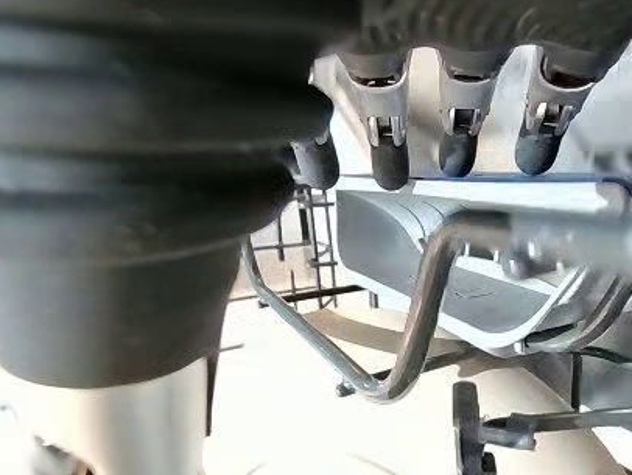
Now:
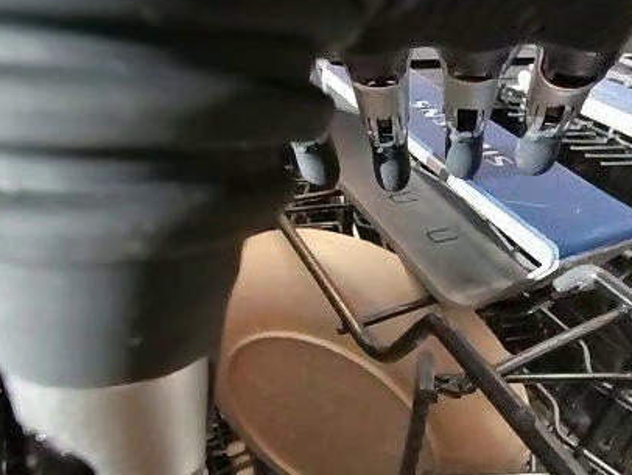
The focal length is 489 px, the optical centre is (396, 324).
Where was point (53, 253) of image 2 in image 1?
on the gripper
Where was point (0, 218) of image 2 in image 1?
on the gripper
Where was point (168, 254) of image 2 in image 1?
on the gripper
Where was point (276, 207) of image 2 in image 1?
on the gripper
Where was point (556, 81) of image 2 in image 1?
on the gripper
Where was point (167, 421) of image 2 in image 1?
on the gripper
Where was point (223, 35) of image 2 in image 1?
on the gripper
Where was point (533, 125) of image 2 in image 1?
on the gripper
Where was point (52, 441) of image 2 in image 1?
on the gripper
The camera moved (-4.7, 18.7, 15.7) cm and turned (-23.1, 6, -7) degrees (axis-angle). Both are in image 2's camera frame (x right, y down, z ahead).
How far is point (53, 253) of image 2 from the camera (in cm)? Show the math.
Same point in image 1: it moves with the camera, so can't triangulate
Depth by eye ≈ 5.7 cm
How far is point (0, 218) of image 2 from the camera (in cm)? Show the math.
Same point in image 1: it moves with the camera, so can't triangulate
Depth by eye ≈ 5.4 cm
